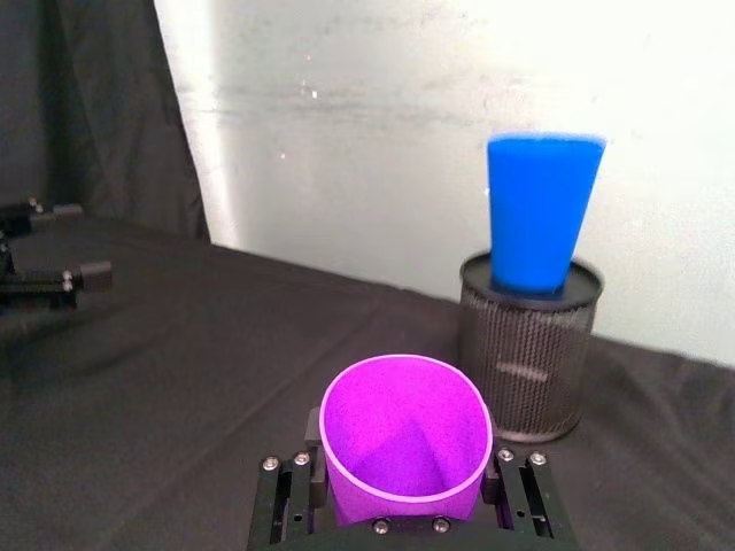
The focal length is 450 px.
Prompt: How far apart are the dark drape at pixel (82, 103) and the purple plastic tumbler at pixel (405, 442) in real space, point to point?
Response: Straight line: 32.9 inches.

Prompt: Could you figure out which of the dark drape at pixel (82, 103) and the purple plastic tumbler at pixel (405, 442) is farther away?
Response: The farther one is the dark drape.

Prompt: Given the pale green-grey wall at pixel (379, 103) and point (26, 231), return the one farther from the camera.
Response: Looks like the pale green-grey wall at pixel (379, 103).

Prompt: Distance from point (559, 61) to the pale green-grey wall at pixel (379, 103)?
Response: It comes to 10.9 inches.

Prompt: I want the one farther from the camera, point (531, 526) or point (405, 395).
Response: Point (405, 395) is more distant.

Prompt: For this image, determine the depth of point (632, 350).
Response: The depth is 14.6 inches.

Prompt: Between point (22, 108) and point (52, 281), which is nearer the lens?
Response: I'd say point (52, 281).

